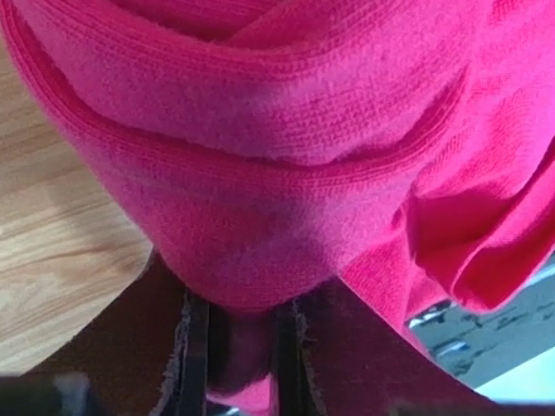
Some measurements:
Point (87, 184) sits 15.4 centimetres from the camera.
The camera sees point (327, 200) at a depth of 9.1 centimetres.
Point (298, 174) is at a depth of 8.9 centimetres.
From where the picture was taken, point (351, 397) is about 7.1 centimetres away.
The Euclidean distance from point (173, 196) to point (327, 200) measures 1.7 centimetres.
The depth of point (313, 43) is 7.9 centimetres.
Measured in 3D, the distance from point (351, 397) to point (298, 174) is 2.6 centimetres.
